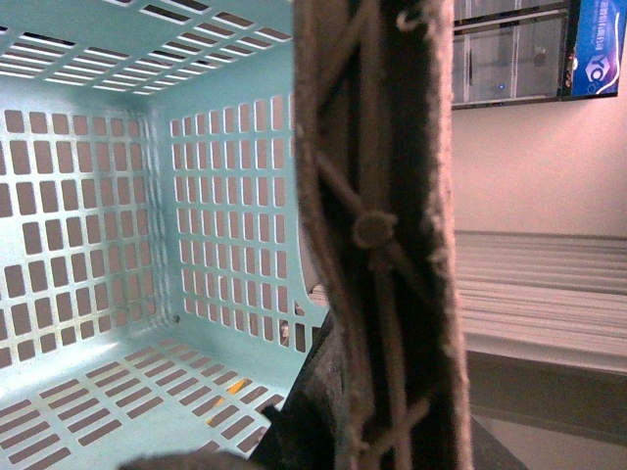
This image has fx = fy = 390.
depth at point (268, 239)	28.2 centimetres
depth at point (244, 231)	29.3 centimetres
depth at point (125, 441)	24.3 centimetres
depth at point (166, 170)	32.2 centimetres
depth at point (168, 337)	33.8 centimetres
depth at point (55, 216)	28.3 centimetres
